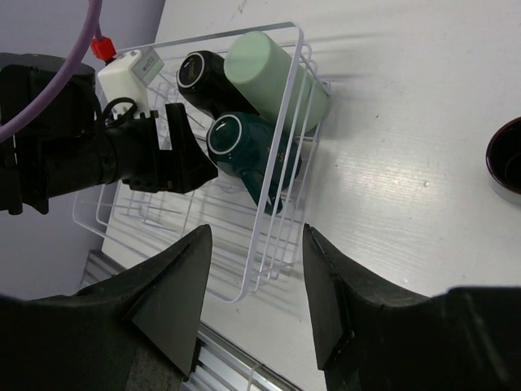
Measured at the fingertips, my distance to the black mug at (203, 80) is 30cm.
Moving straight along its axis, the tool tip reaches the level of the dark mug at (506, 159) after 13cm.
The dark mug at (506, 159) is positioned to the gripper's right.
